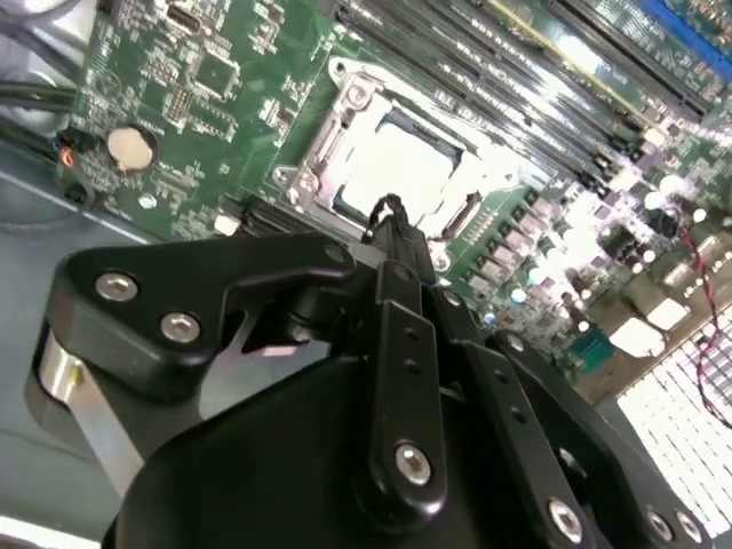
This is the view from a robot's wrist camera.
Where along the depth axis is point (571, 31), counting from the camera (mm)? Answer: Maybe 188 mm.
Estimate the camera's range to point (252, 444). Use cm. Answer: 6.5 cm from the camera.
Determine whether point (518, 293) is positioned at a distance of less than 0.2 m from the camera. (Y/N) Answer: N
